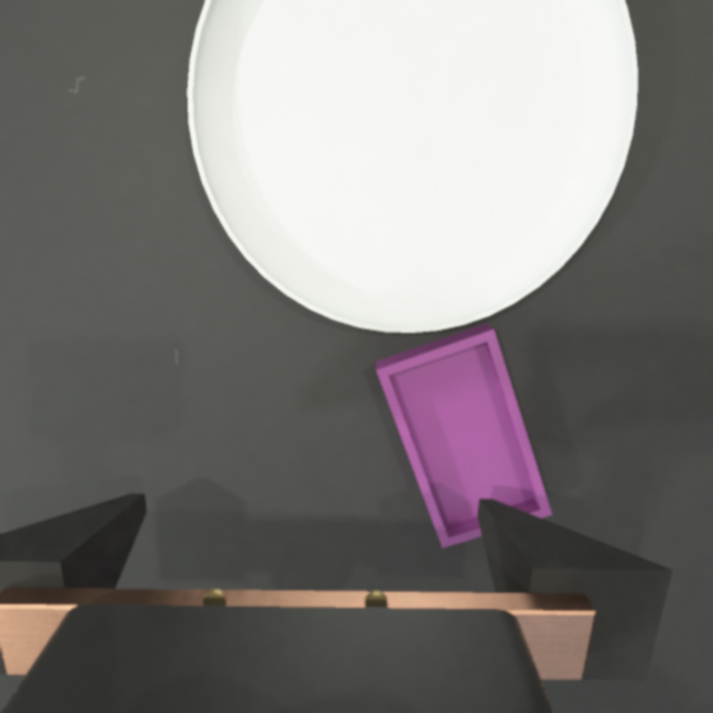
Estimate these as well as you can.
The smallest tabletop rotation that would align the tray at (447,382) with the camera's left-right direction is 70°.
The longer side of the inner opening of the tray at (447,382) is 6.5 cm.
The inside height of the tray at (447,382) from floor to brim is 0.8 cm.
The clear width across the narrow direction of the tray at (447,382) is 3.5 cm.
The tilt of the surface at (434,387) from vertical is 90°.
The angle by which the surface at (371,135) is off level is 0°.
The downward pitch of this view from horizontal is 76°.
